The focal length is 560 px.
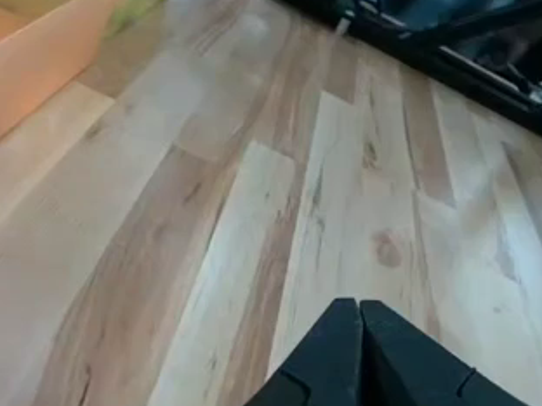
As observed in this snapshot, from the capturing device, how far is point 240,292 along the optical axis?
259mm

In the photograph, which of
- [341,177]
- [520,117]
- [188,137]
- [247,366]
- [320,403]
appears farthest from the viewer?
[520,117]

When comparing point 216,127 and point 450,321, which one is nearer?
point 450,321

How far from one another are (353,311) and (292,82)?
376 millimetres

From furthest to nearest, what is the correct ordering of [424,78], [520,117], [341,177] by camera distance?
[520,117] → [424,78] → [341,177]

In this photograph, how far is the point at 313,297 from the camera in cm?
27.8

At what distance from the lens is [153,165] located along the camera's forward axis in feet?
0.998

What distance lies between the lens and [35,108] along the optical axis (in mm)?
300

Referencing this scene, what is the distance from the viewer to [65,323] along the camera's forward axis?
0.660 ft

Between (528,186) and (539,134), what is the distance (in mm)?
174

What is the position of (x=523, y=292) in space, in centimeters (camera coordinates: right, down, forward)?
(16.9, 6.0, 36.4)

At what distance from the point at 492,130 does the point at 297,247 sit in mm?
357

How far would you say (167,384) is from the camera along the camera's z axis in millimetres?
200

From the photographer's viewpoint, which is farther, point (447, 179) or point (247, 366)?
point (447, 179)

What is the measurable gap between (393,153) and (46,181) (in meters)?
0.262

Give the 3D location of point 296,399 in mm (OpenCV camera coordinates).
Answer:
(3, 23, 65)

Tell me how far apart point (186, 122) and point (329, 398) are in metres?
0.297

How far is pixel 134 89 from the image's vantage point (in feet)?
1.151

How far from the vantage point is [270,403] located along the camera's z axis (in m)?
0.065

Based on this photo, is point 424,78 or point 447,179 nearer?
point 447,179

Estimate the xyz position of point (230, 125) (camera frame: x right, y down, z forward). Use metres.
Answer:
(-0.025, -0.049, 0.366)

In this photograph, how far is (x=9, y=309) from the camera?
0.646 feet

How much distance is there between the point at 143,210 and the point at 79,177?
0.111ft
